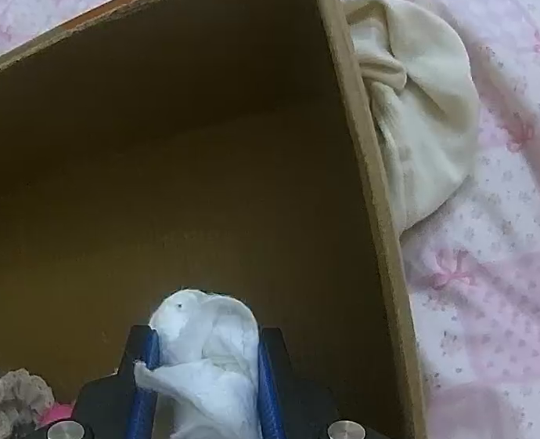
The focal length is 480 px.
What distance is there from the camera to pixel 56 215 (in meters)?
0.264

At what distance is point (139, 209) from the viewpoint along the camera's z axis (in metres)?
0.248

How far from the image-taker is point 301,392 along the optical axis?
9.3 centimetres

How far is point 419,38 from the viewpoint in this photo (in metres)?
0.248

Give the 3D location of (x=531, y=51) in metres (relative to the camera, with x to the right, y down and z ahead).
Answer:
(0.169, -0.104, 0.260)

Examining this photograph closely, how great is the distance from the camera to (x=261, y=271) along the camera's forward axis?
0.734 ft

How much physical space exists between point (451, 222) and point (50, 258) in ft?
0.736

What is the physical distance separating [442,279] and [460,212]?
38 mm

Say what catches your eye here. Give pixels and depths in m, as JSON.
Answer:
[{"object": "rolled white towel", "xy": [214, 415], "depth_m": 0.091}, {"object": "cream cloth", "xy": [418, 102], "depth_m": 0.249}]

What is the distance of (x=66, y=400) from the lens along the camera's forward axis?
23.8cm

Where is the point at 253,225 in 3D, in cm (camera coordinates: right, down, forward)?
(-0.8, 0.3, 22.9)

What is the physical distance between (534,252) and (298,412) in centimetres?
18.7

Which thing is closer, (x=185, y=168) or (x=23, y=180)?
(x=185, y=168)

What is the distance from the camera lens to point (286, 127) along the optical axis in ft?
0.759

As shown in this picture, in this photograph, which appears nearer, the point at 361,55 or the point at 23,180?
the point at 361,55

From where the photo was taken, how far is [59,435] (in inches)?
2.84

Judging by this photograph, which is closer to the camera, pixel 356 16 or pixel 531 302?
pixel 531 302

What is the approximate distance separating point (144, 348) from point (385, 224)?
6.4 centimetres
